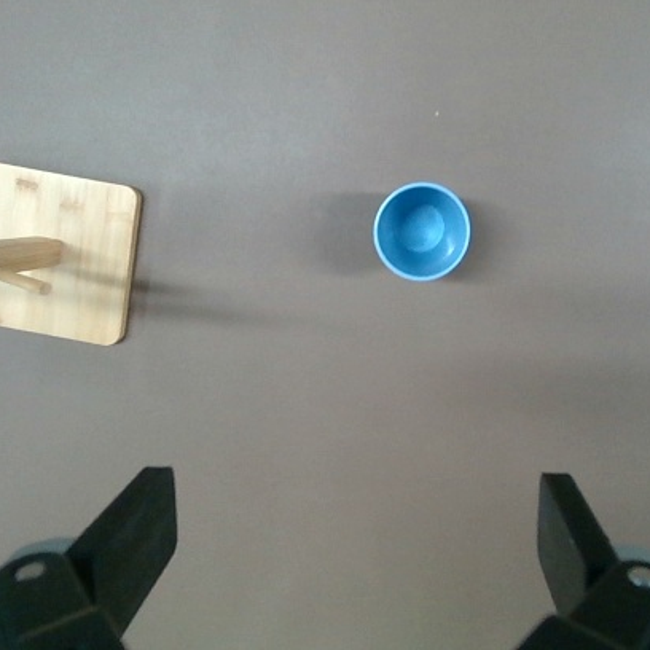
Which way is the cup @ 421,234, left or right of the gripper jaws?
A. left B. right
B
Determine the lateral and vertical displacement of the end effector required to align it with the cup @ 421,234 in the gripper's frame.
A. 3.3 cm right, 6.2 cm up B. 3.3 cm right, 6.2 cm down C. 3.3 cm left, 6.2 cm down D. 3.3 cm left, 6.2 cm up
A
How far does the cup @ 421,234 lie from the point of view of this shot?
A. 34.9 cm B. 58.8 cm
B
